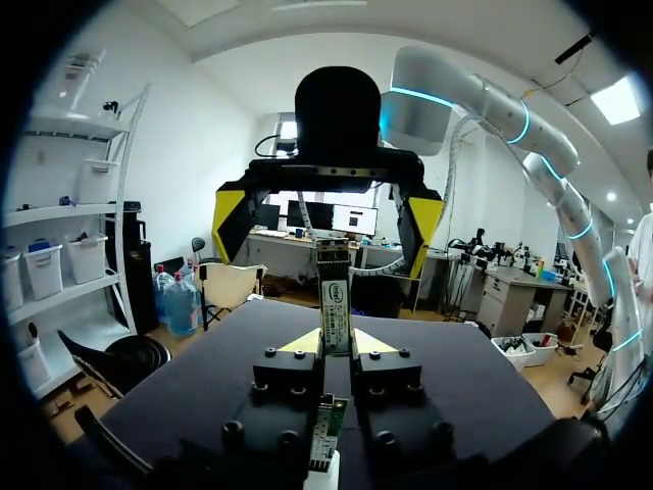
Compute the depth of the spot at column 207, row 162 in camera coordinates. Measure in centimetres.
207
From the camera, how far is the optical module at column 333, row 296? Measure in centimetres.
10
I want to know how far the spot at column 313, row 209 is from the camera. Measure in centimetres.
271
